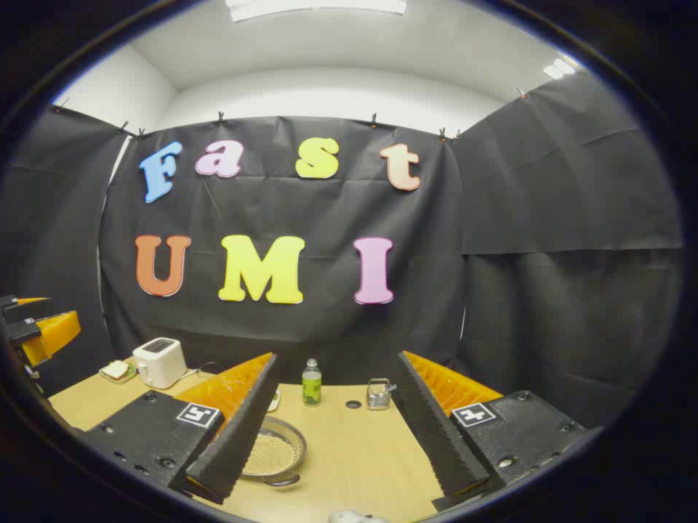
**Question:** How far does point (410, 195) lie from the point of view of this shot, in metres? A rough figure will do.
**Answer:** Estimated at 1.06 m.

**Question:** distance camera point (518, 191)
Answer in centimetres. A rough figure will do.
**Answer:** Around 73 cm.

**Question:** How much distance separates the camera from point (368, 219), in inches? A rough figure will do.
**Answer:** 40 in, roughly.

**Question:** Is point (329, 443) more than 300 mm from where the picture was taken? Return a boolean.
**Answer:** True

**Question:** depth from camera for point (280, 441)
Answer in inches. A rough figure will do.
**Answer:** Around 17 in.

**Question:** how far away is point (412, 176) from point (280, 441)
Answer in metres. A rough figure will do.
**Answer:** My estimate is 1.32 m.

